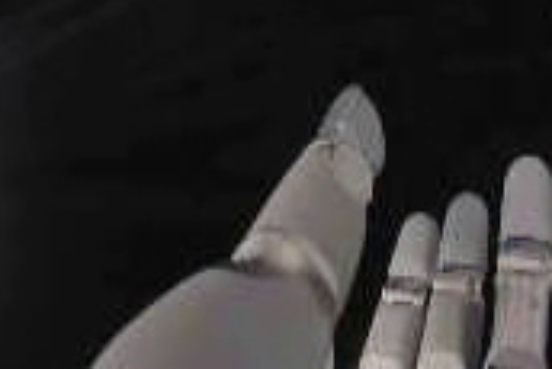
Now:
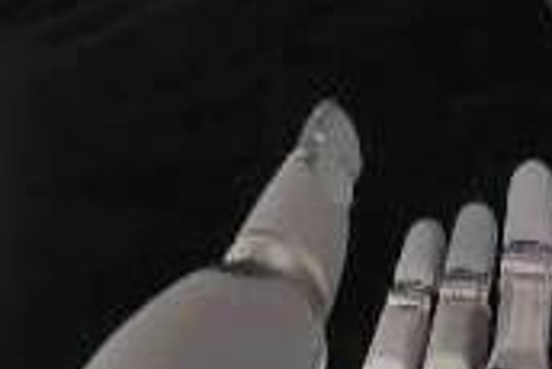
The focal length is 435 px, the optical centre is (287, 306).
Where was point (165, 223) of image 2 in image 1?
[171, 197]
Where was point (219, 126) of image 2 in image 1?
[223, 101]
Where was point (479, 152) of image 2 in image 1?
[480, 117]
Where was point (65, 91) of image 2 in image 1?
[68, 74]
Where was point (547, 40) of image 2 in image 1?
[545, 5]
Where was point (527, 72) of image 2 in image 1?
[526, 37]
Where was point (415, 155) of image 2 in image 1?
[417, 122]
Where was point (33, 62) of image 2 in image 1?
[34, 47]
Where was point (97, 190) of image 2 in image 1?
[103, 170]
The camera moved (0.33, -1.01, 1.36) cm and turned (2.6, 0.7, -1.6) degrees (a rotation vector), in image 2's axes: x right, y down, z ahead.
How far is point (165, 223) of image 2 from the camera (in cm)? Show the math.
Match in image 1: (171, 197)
Lens distortion: too large to triangulate
Estimated depth ≈ 77.9 cm
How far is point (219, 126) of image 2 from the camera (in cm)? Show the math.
Match in image 1: (223, 101)
Lens distortion: too large to triangulate
Estimated depth ≈ 79.8 cm
